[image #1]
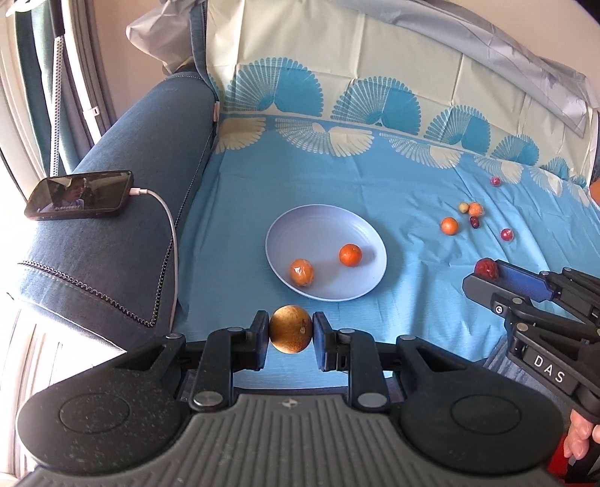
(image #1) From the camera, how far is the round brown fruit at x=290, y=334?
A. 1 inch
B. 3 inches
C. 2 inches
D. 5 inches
D
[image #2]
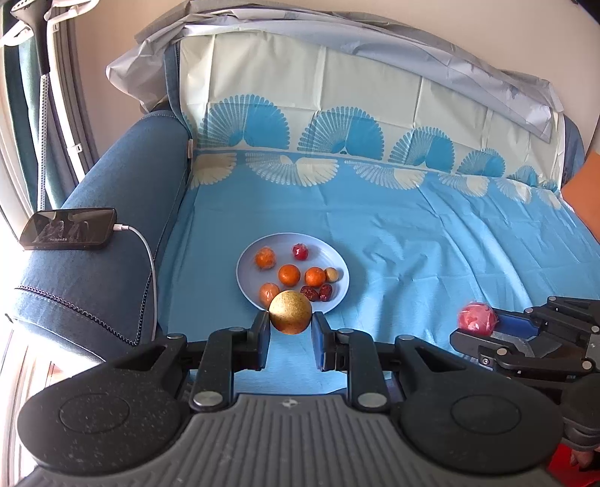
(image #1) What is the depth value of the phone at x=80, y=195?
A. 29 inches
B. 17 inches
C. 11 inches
C
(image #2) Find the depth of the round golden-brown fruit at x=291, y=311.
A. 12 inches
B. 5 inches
B
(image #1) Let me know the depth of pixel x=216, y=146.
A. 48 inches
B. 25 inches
B
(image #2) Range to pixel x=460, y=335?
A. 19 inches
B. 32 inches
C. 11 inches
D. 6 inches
D
